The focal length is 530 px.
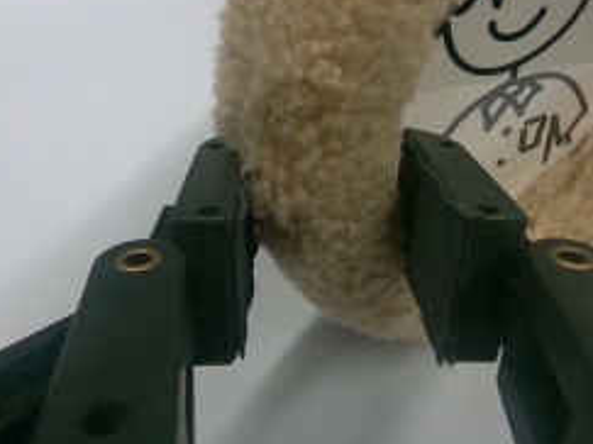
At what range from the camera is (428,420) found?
12.9 centimetres

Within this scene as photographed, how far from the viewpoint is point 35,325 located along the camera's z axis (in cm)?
13.8

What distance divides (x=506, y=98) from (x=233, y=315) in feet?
0.281

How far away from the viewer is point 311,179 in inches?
3.58

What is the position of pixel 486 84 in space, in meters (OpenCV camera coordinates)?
(0.043, -0.031, 0.119)

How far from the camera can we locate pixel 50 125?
17.6 cm

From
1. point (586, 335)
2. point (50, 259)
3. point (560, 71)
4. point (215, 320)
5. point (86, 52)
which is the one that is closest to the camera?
point (586, 335)

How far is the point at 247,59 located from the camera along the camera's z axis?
90 mm

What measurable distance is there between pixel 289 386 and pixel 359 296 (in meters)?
0.041

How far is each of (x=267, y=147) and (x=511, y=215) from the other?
0.041 meters

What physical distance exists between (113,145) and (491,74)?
118 mm

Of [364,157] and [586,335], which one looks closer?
[586,335]

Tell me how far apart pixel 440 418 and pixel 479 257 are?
2.67 inches

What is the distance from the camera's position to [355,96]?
84mm

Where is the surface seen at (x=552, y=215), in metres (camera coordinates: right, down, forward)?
(0.073, -0.002, 0.150)

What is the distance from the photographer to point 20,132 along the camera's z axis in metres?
0.173

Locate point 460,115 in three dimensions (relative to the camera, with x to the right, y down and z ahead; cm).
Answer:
(3.8, -2.5, 12.2)

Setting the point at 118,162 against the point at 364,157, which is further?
the point at 118,162

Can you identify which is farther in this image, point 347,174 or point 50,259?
point 50,259

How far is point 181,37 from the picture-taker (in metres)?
0.204

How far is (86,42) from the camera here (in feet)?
0.657

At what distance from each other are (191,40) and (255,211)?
0.130 metres

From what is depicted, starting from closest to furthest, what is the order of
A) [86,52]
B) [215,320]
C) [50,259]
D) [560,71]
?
[215,320]
[560,71]
[50,259]
[86,52]
